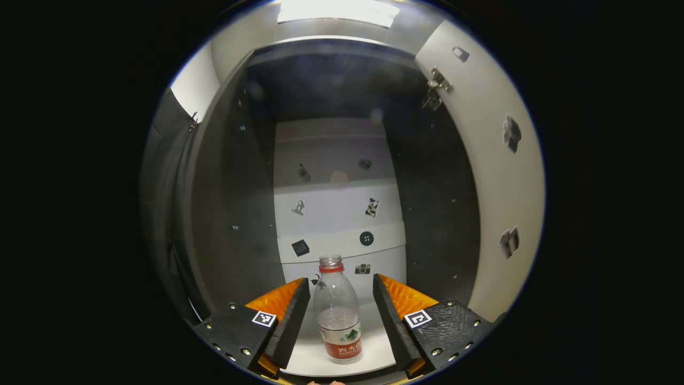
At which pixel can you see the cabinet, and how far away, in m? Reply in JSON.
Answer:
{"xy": [234, 176], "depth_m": 0.201}

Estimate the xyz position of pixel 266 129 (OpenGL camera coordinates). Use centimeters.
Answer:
(-17.8, 18.0, -35.6)

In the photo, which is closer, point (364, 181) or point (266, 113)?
point (266, 113)

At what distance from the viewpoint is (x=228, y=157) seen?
18.2 cm

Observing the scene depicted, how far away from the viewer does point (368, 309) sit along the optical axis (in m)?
0.339

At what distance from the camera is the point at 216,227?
143mm

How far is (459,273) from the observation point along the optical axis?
0.719 feet

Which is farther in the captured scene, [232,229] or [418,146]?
[418,146]

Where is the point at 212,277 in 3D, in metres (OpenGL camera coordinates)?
(-0.124, -0.090, -0.111)

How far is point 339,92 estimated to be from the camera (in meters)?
0.327

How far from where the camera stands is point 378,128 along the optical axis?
1.600 ft

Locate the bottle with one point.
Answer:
[337,310]

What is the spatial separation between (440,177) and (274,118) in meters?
0.447

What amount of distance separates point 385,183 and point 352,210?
12.8cm

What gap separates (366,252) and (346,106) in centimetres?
43.9

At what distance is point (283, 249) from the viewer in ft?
1.267

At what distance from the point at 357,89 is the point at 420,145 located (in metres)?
0.201

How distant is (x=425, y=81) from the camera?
22.9 cm

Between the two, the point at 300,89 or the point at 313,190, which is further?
the point at 313,190
